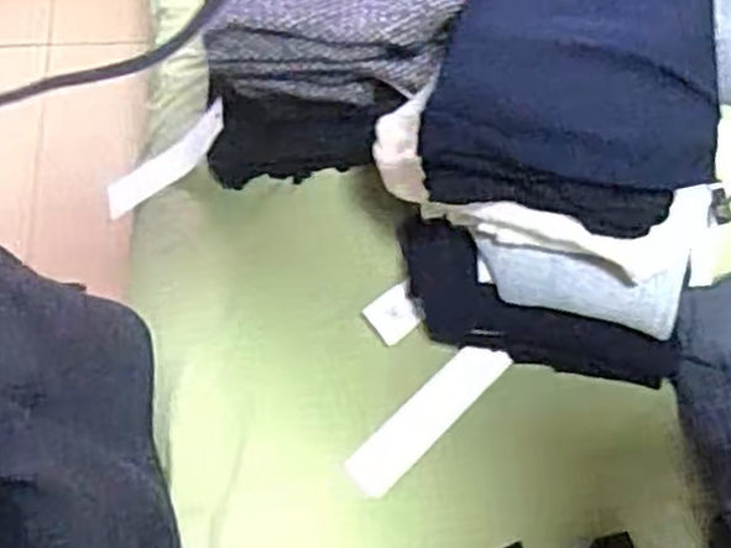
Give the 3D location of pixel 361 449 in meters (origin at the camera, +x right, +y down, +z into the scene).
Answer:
(-0.002, 0.172, 0.890)

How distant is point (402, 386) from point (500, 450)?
0.117m

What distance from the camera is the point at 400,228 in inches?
37.11

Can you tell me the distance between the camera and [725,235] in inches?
38.77

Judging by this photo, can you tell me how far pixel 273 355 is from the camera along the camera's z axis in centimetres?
90.5

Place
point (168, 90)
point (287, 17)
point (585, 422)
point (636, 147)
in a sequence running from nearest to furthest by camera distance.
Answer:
point (636, 147) → point (287, 17) → point (585, 422) → point (168, 90)

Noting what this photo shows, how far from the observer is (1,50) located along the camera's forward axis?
1.456m

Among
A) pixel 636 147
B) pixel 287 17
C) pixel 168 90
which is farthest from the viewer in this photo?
pixel 168 90

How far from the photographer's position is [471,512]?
870 mm

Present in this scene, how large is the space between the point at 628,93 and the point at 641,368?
0.313 meters

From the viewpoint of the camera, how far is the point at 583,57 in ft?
2.333

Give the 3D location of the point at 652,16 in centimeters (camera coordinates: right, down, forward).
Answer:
(24.1, -21.7, 72.0)

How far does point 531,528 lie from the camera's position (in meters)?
0.863

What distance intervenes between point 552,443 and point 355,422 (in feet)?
0.649

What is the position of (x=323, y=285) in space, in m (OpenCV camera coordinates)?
(-0.042, 0.011, 0.919)

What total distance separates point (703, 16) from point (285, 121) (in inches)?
16.16

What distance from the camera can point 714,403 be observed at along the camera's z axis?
84.9 centimetres

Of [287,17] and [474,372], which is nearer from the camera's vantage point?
[287,17]

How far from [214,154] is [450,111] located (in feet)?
1.053

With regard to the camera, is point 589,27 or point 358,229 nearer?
point 589,27

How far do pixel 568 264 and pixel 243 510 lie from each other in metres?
0.386

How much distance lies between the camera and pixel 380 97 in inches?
34.19

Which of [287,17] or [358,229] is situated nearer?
[287,17]
